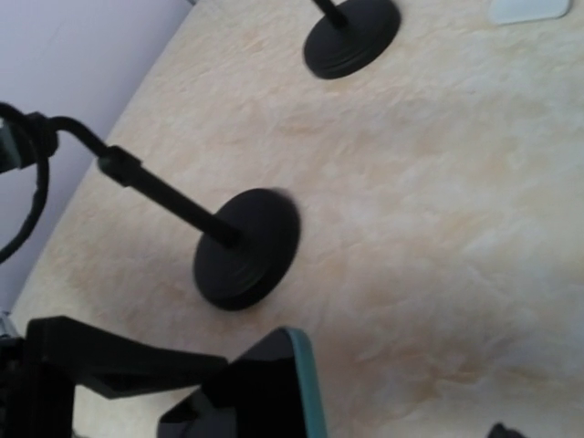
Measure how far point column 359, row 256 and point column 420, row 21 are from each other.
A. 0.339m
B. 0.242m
B.
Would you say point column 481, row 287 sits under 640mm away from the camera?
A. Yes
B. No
A.
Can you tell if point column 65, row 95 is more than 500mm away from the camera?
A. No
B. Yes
B.
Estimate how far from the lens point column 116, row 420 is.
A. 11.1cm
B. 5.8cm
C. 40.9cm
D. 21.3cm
C.
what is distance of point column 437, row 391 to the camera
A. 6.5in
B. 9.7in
B.
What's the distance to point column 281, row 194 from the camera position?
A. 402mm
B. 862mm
A.
